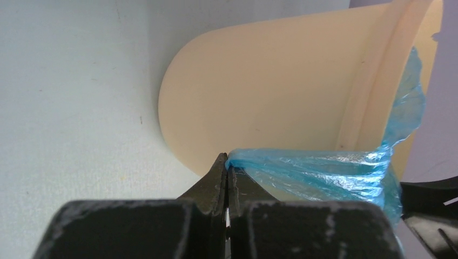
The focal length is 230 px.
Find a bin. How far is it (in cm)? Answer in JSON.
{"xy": [269, 91], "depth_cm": 16.2}
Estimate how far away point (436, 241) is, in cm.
26.7
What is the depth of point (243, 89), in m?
0.179
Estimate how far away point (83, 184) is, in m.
0.250
